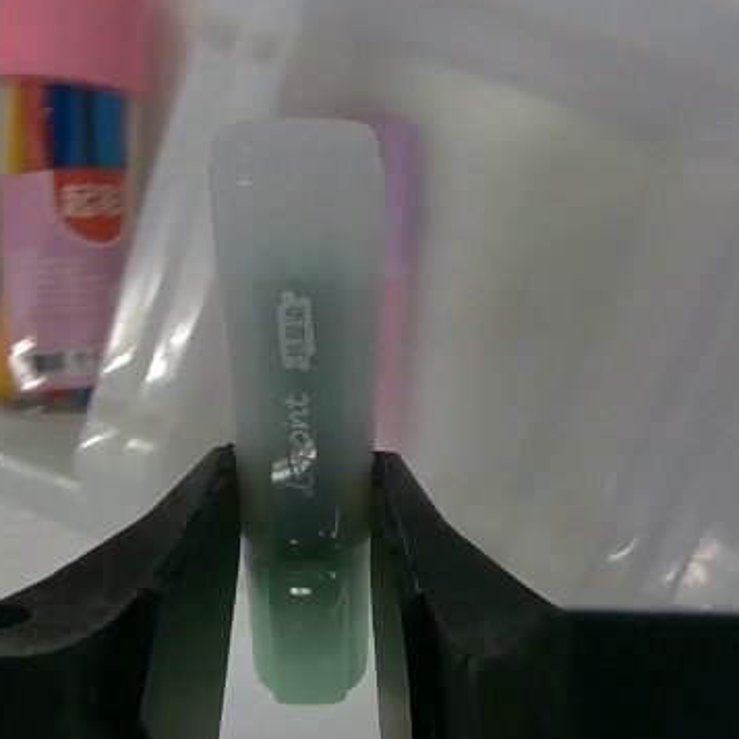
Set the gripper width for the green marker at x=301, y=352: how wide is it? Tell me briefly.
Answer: Best guess: 0.9 inches.
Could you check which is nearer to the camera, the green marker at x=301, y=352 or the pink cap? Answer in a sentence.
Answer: The green marker is nearer.
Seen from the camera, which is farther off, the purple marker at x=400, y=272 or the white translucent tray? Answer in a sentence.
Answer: That's the purple marker.
